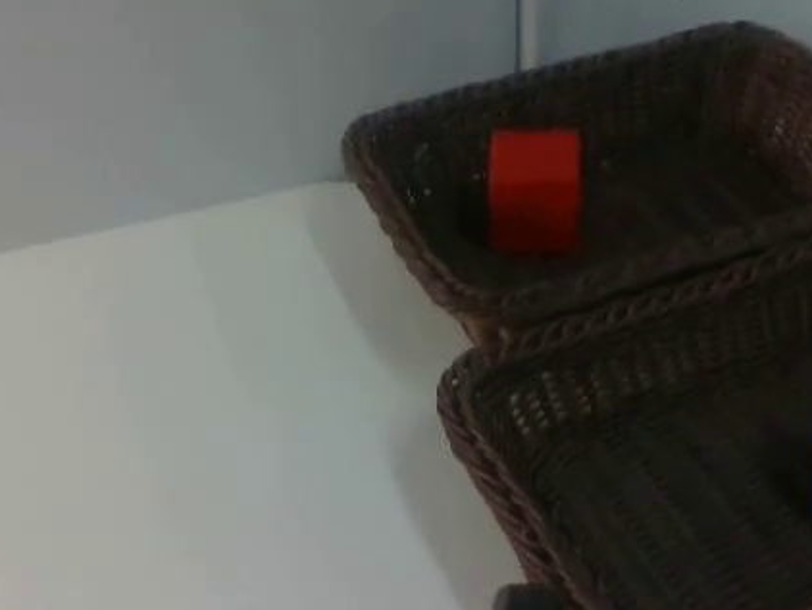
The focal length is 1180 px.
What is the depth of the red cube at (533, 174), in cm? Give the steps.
True span ~ 6.7 cm
Endpoints: (533, 131), (533, 253)
Apparent span = 253 - 131 = 122 px
Distance = focal length * true span / apparent span = 1180 * 6.7 / 122 = 64.8 cm
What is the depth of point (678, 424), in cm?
57.6
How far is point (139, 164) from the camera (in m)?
0.700
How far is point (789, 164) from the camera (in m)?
0.714
